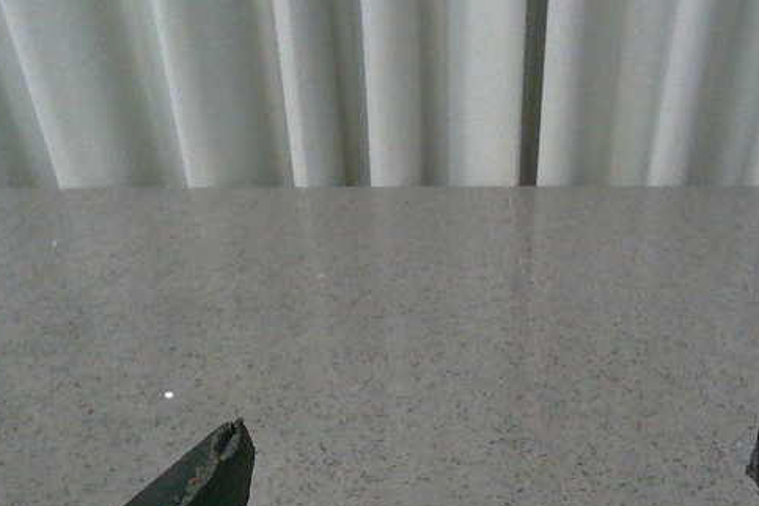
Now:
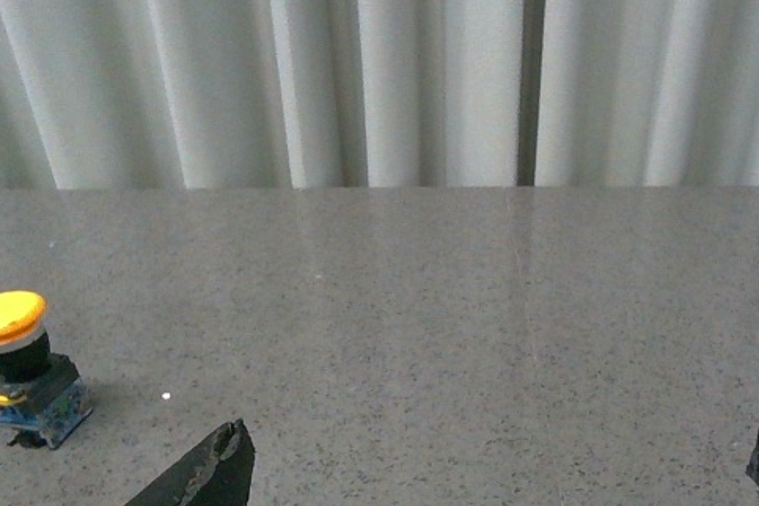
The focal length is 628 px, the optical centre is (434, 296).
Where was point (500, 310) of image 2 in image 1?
[503, 310]
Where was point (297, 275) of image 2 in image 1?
[300, 274]
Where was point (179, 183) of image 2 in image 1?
[182, 182]
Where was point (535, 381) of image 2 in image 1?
[537, 380]
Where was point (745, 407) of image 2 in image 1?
[748, 408]
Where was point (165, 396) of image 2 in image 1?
[168, 395]
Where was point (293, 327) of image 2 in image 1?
[295, 326]
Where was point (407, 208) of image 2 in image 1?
[410, 207]
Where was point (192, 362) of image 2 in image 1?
[195, 361]
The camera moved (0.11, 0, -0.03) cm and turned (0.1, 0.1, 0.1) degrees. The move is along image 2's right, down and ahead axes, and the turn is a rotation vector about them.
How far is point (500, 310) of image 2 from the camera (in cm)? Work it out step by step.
In image 1: (503, 310)
Lens distortion: small
Without the rotation = (503, 310) rotated by (-0.1, -0.1, -0.1) degrees = (502, 311)
Shift in x = 502 − 500 = 2 px, too small to triangulate
Depth ≈ 45.0 cm
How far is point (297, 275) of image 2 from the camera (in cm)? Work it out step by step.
In image 1: (300, 274)
Lens distortion: small
Without the rotation = (300, 274) rotated by (-0.1, -0.1, -0.1) degrees = (299, 275)
Shift in x = 299 − 297 = 2 px, too small to triangulate
Depth ≈ 49.7 cm
